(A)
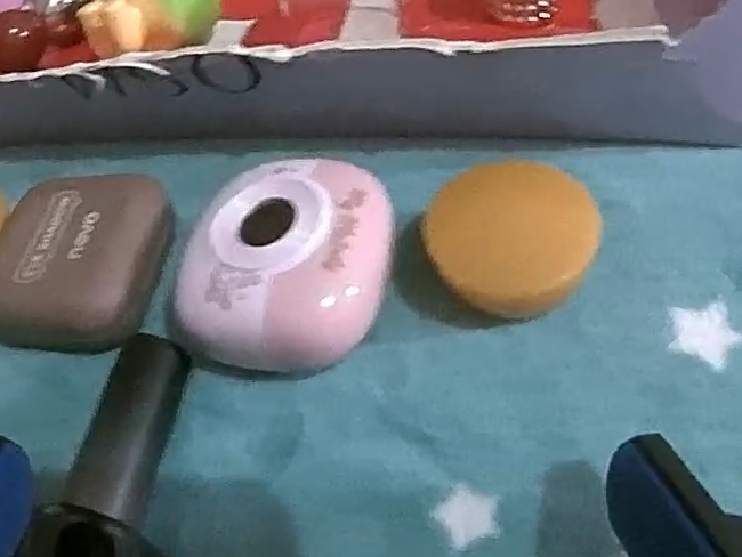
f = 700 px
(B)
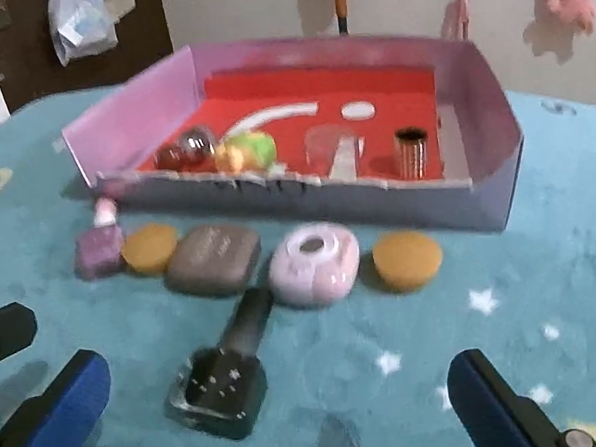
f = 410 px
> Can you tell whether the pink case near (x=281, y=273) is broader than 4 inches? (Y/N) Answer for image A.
N
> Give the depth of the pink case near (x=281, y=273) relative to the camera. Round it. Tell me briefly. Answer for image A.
Relative to the camera, the pink case near (x=281, y=273) sits at a depth of 5 inches.
